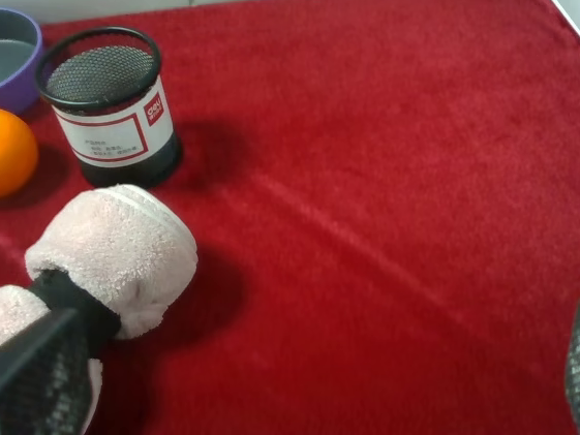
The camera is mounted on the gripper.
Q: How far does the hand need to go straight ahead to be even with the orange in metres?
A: 0.35 m
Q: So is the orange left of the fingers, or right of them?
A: left
